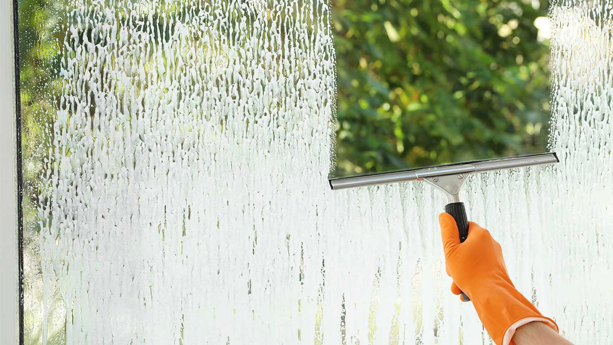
Quick question, how long is the metal clamp on squeegee near [447, 179]? [inches] Digits only.
3.5
I want to know how far the metal clamp on squeegee near [447, 179] is from the camera. [inches] Digits only.
31.7
Held next to each other, which is bigger, the black rubber grip near [461, 224] or the squeegee near [446, 179]?
squeegee
Measure the metal clamp on squeegee near [447, 179] to the black rubber grip near [461, 224], straight line. [inches] Digits only.
2.8
